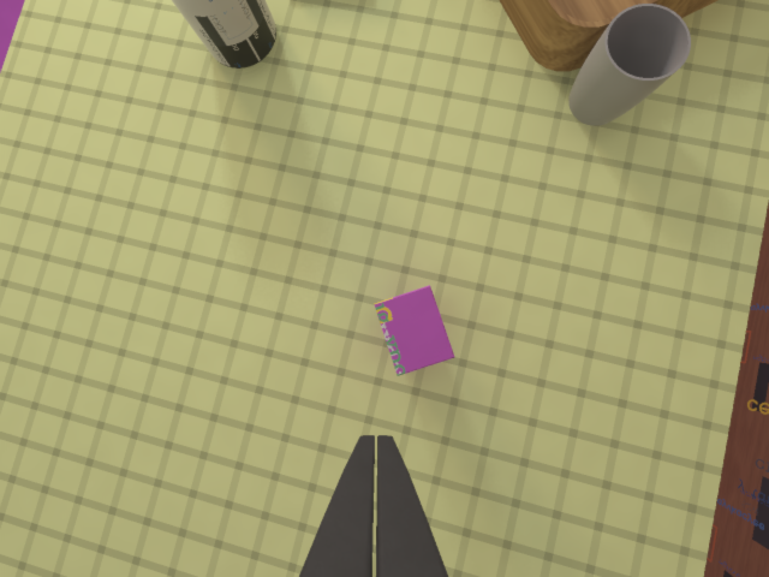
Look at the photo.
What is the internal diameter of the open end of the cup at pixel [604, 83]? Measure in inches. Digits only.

2.0

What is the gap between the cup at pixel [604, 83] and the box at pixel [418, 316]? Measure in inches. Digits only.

7.7

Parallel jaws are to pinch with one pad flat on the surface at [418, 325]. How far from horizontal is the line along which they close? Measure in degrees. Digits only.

90

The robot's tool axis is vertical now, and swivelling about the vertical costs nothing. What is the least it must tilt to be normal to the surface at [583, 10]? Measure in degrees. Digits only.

0

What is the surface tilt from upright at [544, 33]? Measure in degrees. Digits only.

0

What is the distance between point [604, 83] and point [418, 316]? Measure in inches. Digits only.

8.6

